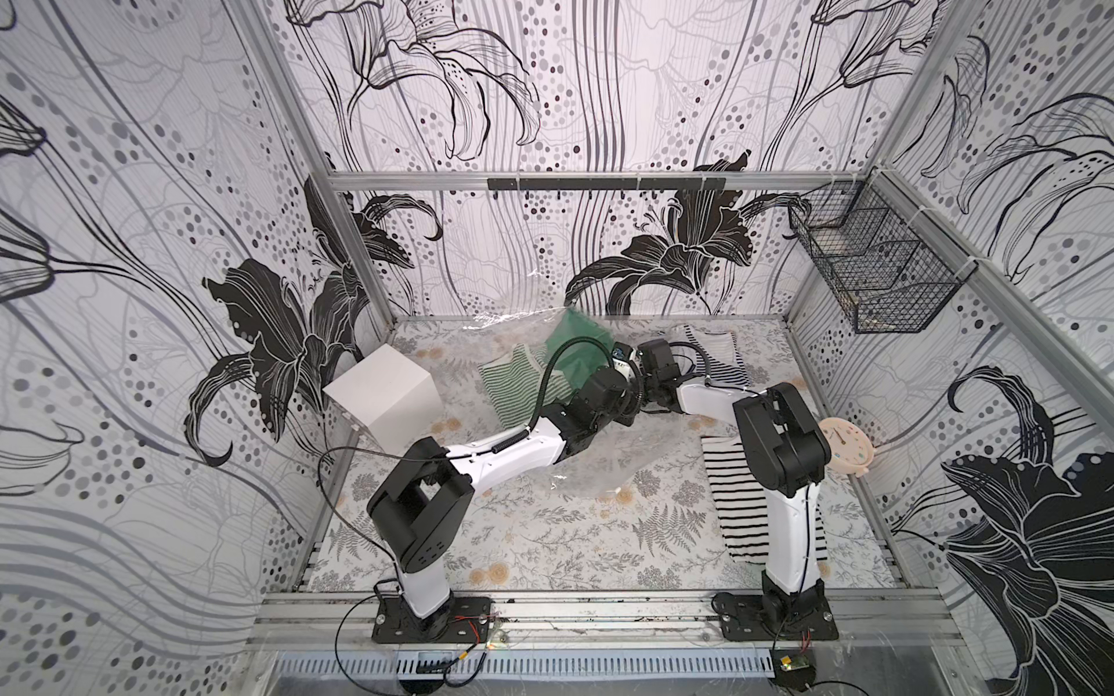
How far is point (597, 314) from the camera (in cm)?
126.6
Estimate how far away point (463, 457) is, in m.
0.50
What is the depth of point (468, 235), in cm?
106.5
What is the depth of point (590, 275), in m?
1.16
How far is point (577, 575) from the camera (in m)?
0.80
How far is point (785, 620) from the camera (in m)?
0.66
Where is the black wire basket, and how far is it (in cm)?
(886, 254), 91.0 cm
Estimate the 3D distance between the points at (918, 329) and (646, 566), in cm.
67.2
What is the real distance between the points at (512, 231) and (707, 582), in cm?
88.1
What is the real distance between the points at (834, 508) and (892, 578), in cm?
14.3
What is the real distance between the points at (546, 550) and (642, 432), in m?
0.34
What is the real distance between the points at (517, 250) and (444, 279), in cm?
23.0
